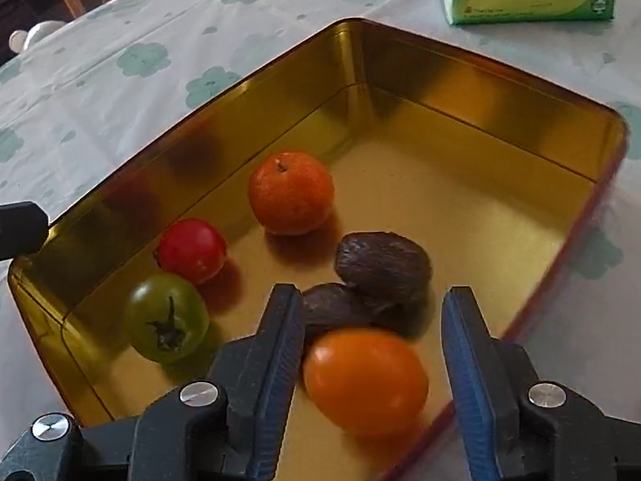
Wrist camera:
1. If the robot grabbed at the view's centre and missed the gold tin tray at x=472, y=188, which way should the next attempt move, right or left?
right
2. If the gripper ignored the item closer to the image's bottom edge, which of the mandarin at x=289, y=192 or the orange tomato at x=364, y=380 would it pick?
the mandarin
